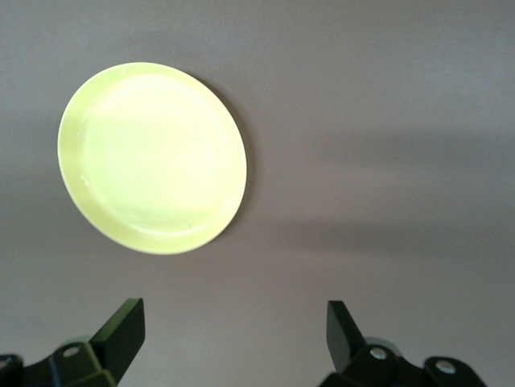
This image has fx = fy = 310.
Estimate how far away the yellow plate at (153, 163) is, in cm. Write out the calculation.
Actual span ≈ 18.3 cm
Edges: (152, 64), (152, 252)
Span in the image = 252 − 64 = 188 px
Depth = focal length × actual span ÷ span in the image = 310 × 18.3 ÷ 188 = 30.2 cm
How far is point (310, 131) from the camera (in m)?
0.287
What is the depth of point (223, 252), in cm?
33.2
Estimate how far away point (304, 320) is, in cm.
34.7
